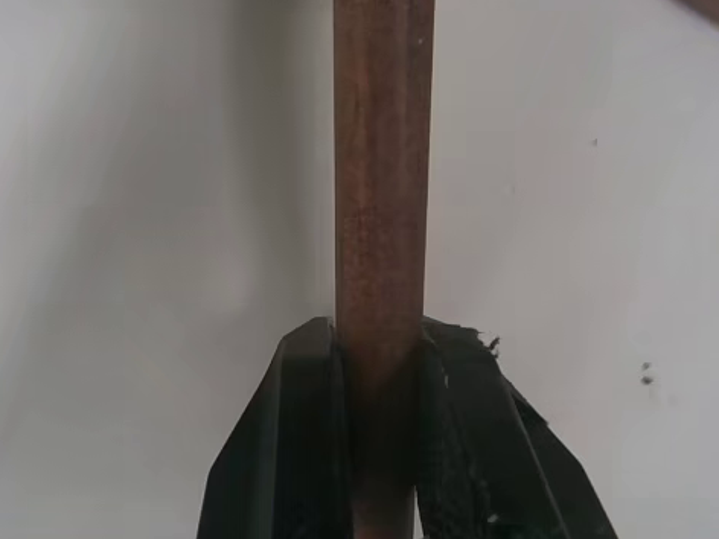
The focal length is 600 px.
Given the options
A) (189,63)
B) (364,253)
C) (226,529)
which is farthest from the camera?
(189,63)

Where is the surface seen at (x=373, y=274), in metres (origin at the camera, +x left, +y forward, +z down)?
(-0.002, 0.080, 0.001)

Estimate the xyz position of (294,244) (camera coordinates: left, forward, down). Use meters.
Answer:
(0.013, 0.117, -0.005)

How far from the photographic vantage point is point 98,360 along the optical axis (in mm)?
114

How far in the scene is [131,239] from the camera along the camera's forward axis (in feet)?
0.37

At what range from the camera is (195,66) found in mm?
111

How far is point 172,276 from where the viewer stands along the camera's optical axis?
115mm

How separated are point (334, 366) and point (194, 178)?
54 millimetres

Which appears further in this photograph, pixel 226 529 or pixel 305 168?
pixel 305 168

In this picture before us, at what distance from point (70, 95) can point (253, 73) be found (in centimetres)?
3.4

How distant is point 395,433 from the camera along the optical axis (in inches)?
3.32

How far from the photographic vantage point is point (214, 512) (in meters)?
0.06

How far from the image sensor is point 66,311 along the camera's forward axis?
11.2 cm

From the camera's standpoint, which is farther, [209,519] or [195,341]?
[195,341]

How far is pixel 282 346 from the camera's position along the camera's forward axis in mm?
84

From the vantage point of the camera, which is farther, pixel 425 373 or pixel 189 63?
pixel 189 63

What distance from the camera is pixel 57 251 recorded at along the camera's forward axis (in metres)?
0.11

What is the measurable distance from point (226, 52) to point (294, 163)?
0.079 ft

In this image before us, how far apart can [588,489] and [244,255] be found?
0.07 m

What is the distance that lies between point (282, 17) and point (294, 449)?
0.270 feet

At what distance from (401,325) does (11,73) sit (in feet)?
0.28

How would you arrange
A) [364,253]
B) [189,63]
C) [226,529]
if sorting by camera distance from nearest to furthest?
[226,529] < [364,253] < [189,63]

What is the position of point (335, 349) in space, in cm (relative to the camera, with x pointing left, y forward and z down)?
(0.3, 8.3, 1.1)
